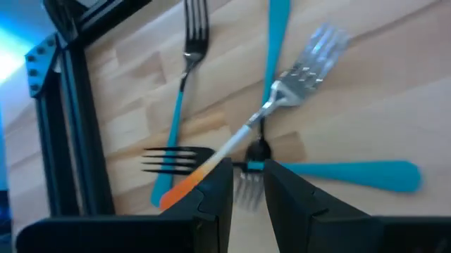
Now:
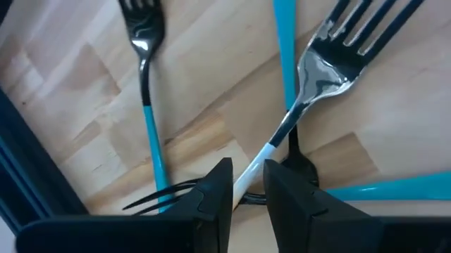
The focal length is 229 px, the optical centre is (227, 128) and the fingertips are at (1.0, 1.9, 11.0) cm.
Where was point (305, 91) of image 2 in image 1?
[273, 100]
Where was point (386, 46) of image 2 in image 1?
[322, 84]
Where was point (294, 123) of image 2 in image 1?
[262, 117]
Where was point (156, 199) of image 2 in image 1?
[163, 152]
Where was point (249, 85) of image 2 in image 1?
[244, 93]
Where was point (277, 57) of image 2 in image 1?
[263, 80]
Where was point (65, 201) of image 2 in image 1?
[95, 153]
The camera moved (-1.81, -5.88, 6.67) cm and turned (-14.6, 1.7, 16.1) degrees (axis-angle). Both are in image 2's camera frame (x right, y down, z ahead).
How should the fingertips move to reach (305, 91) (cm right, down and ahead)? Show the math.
In image 1: (273, 100)
Lens distortion: small
Corrected for the turn = (273, 100) rotated by (14.6, -1.7, -16.1) degrees = (250, 27)
Parallax in y = 27 − 91 = -64 px
Pixels from centre = 27 − 128 = -101 px
Depth = (focal length × move down − pixels from centre × move ahead) / parallax = (229 × (-5.88) − (-101) × 6.67) / (-64) = (-1346.52 − (-673.67)) / (-64) = -672.85 / (-64) = 10.5 cm
Right of the camera = (x − centre x) × depth / focal length = (305 − 227) × 10.5 / 229 = 3.6 cm
Down from the camera = (y − centre y) × depth / focal length = (91 − 128) × 10.5 / 229 = -1.7 cm
Offset = (right, down, depth) − fingertips = (3.6, -1.7, 10.5) − (1.0, 1.9, 11.0) = (2.6, -3.6, -0.5) cm
Would closing now pinch that exact spot? no
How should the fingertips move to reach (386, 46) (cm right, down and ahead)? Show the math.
In image 1: (322, 84)
Lens distortion: small
Corrected for the turn = (322, 84) rotated by (14.6, -1.7, -16.1) degrees = (298, -7)
Parallax in x = 298 − 386 = -88 px
Pixels from centre = 298 − 227 = 71 px
Depth = (focal length × move right − pixels from centre × move ahead) / parallax = (229 × (-1.81) − 71 × 6.67) / (-88) = (-414.49 − 473.57) / (-88) = -888.06 / (-88) = 10.1 cm
Right of the camera = (x − centre x) × depth / focal length = (386 − 227) × 10.1 / 229 = 7.0 cm
Down from the camera = (y − centre y) × depth / focal length = (46 − 128) × 10.1 / 229 = -3.6 cm
Offset = (right, down, depth) − fingertips = (7.0, -3.6, 10.1) − (1.0, 1.9, 11.0) = (6.0, -5.5, -0.9) cm
Would closing now pinch that exact spot? no
